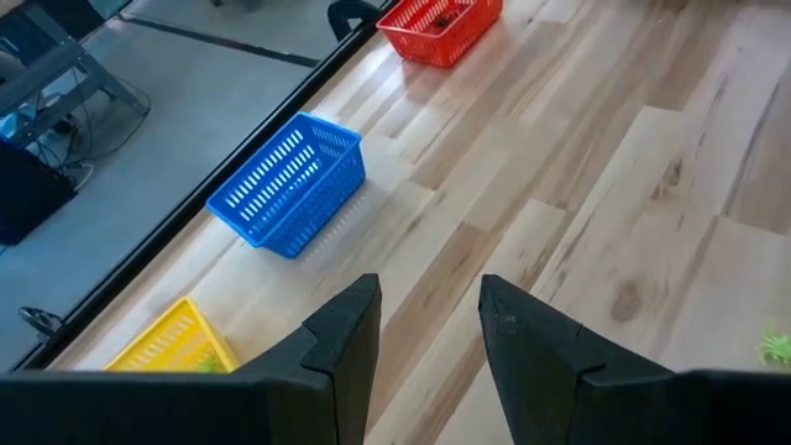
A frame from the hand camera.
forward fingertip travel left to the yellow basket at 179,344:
21.3 cm.
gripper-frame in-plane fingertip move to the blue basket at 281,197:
Left 15.1 cm, then down 7.6 cm.
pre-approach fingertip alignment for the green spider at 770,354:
Right 22.3 cm, then down 10.6 cm.
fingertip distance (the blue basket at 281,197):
40.2 cm.
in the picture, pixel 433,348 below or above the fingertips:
Below.
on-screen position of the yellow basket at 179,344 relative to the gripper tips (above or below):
Below.
